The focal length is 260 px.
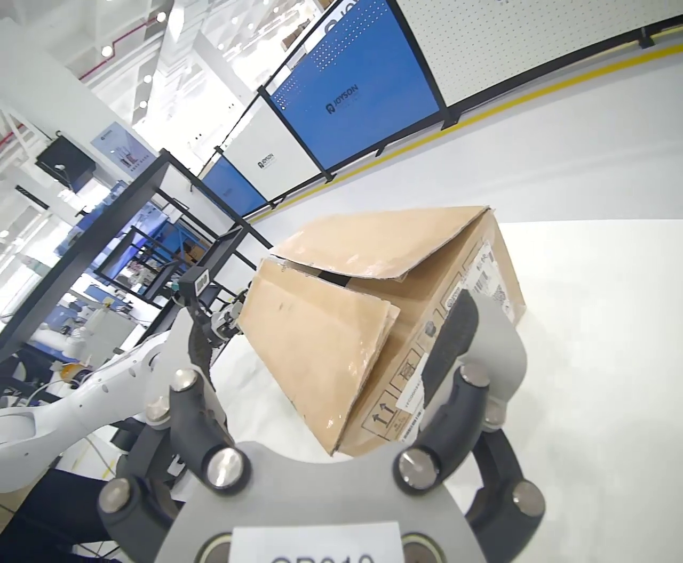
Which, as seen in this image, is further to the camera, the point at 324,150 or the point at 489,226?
the point at 324,150

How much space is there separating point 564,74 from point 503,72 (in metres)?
0.364

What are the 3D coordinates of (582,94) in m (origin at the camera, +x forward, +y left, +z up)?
(1.250, -1.419, 1.049)

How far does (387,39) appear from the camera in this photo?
171.5 cm

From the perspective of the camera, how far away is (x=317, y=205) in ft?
9.455

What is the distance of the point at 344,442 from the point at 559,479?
0.635 feet

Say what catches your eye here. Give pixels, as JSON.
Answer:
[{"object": "box", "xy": [374, 250]}]

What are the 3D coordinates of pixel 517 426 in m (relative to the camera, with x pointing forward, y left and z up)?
(0.247, -0.189, -0.143)

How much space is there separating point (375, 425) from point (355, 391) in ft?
0.125

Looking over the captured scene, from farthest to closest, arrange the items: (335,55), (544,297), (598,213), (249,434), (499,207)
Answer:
(335,55)
(499,207)
(598,213)
(249,434)
(544,297)

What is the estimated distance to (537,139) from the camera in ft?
4.262

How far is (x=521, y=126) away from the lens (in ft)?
4.745

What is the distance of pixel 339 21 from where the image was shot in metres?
1.731

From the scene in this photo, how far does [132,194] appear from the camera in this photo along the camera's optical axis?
78.8 cm

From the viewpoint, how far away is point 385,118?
2228mm

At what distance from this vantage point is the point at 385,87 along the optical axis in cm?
199.7

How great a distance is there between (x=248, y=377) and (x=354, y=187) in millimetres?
2281

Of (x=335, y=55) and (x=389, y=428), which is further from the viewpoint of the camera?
(x=335, y=55)
